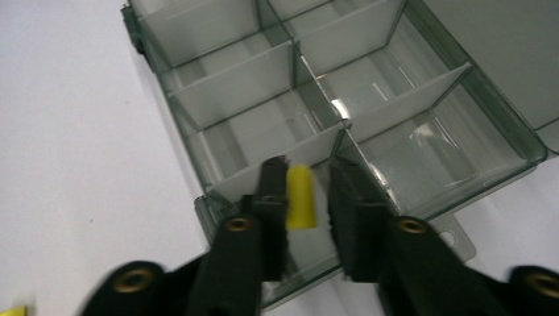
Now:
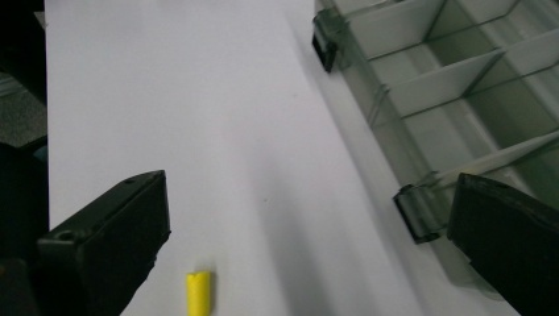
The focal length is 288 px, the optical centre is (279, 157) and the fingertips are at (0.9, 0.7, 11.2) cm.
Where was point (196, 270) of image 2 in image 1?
[13, 305]
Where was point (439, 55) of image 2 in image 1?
[273, 43]
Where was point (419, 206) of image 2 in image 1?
[203, 216]
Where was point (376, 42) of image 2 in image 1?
[199, 36]
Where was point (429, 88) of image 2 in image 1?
[242, 83]
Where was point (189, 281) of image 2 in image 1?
out of view
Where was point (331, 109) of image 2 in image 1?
[162, 114]
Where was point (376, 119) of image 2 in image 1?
[184, 130]
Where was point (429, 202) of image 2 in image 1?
[209, 213]
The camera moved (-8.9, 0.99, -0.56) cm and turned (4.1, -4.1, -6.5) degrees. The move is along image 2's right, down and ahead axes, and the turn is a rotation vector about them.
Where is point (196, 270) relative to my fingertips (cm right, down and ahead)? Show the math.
Match in image 1: (13, 305)
Lens distortion: small
With the camera's turn undone = (13, 305) rotated by (-4.1, 4.1, 6.5) degrees = (25, 292)
Disparity in x = 25 − 196 = -171 px
Pixels from centre = 25 − 279 = -254 px
Depth = (focal length × move right − pixels from centre × move ahead) / disparity = (288 × (-8.9) − (-254) × (-0.56)) / (-171) = (-2563.2 − 142.24) / (-171) = -2705.44 / (-171) = 15.8 cm
Right of the camera = (x − centre x) × depth / focal length = (196 − 279) × 15.8 / 288 = -4.6 cm
Down from the camera = (y − centre y) × depth / focal length = (270 − 157) × 15.8 / 288 = 6.2 cm
Offset = (right, down, depth) − fingertips = (-4.6, 6.2, 15.8) − (0.9, 0.7, 11.2) = (-5.5, 5.5, 4.6) cm
Between the fingers? no
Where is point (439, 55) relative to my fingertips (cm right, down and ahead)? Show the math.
Match in image 1: (273, 43)
Lens distortion: small
With the camera's turn undone = (273, 43) rotated by (-4.1, 4.1, 6.5) degrees = (305, 67)
Disparity in x = 305 − 439 = -134 px
Pixels from centre = 305 − 279 = 26 px
Depth = (focal length × move right − pixels from centre × move ahead) / disparity = (288 × (-8.9) − 26 × (-0.56)) / (-134) = (-2563.2 − (-14.56)) / (-134) = -2548.64 / (-134) = 19.0 cm
Right of the camera ≈ 10.7 cm
Down from the camera ≈ -6.8 cm
Offset = (right, down, depth) − fingertips = (10.7, -6.8, 19.0) − (0.9, 0.7, 11.2) = (9.8, -7.5, 7.8) cm
Between the fingers? no
